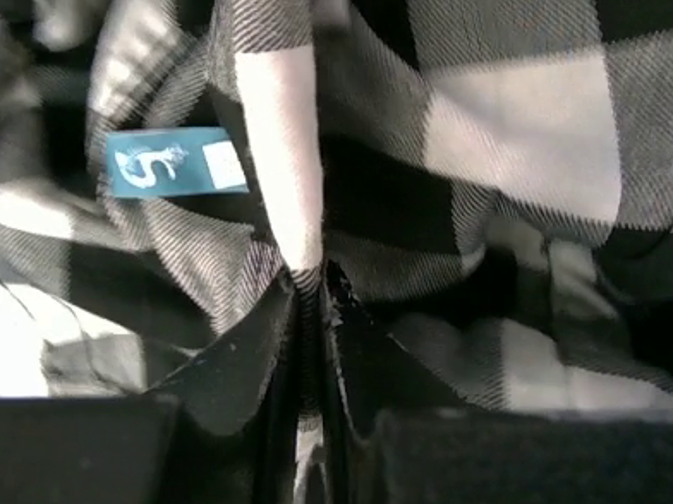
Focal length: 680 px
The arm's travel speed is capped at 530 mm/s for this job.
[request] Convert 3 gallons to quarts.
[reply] 12 quarts
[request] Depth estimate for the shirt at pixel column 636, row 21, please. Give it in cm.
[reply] 13.1 cm
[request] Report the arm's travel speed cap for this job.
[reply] The arm's travel speed is capped at 530 mm/s.
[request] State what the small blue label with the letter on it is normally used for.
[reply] Showing a garment's size
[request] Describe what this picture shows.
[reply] Dark gripper fingers are pinching a fold of crumpled black, grey and white checked cloth, with a small blue label marked with a white S to the left.
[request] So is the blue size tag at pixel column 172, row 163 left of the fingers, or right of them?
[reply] Left
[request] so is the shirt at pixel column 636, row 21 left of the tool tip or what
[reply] No
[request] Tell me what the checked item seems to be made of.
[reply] Soft woven fabric
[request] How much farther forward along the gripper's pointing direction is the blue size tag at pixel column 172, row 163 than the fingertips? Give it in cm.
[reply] 2.5 cm
